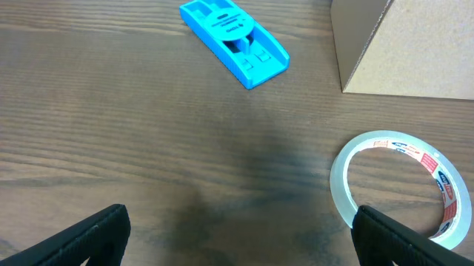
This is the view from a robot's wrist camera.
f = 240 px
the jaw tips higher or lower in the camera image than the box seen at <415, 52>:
lower
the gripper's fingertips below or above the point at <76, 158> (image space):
below
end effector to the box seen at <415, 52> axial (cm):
12
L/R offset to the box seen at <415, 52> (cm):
13 right
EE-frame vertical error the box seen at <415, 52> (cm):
5 up
